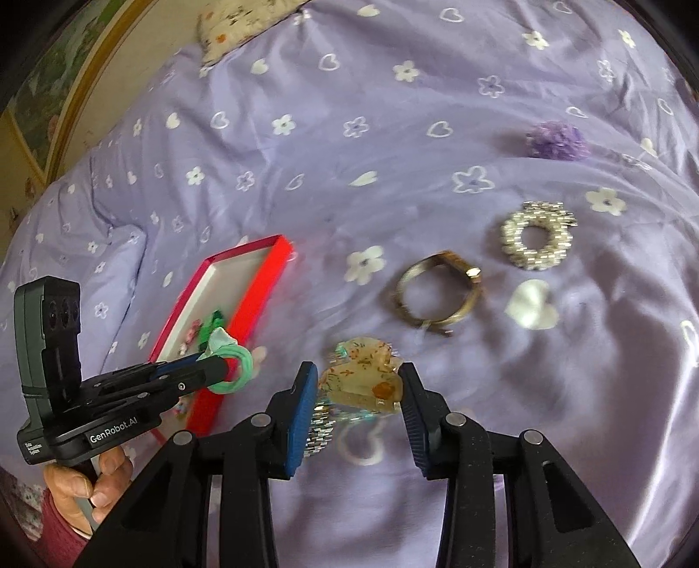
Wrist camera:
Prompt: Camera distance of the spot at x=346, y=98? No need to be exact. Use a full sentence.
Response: Relative to the camera, the spot at x=346, y=98 sits at a depth of 15 in.

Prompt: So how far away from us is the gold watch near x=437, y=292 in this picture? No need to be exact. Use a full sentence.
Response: From where the picture was taken, the gold watch near x=437, y=292 is about 8 in away.

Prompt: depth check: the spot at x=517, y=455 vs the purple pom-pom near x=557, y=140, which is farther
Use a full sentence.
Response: Of the two, the spot at x=517, y=455 and the purple pom-pom near x=557, y=140, the farther is the purple pom-pom near x=557, y=140.

